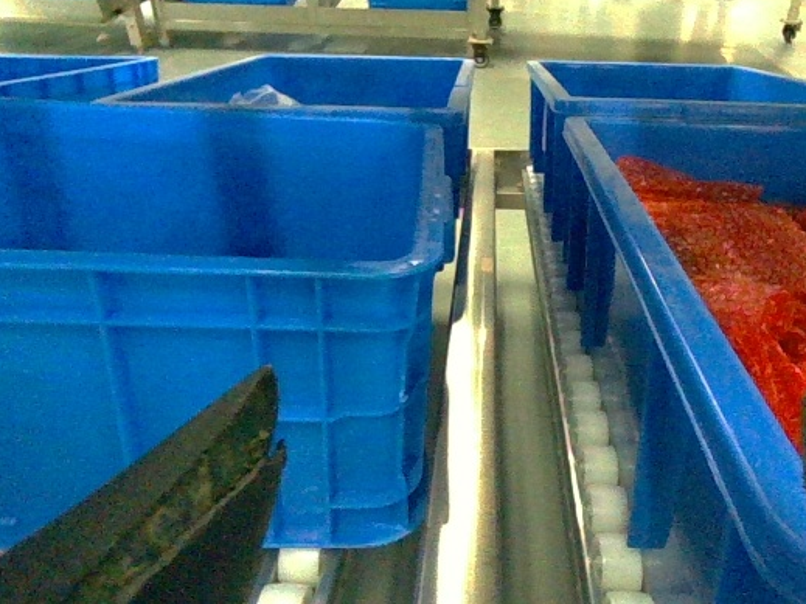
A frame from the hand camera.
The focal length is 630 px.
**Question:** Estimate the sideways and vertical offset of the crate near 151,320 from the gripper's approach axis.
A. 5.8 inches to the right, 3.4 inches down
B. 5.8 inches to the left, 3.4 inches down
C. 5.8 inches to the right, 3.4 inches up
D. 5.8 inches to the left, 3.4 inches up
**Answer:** B

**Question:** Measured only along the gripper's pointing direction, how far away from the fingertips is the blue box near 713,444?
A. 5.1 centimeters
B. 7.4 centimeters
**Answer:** A

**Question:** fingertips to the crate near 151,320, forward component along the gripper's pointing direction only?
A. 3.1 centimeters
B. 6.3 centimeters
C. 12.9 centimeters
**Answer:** C

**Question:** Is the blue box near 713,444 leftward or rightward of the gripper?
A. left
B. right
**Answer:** B

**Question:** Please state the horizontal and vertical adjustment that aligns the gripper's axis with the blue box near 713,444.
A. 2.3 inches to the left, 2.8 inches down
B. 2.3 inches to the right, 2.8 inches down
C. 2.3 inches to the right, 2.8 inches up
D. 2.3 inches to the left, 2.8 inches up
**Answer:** B

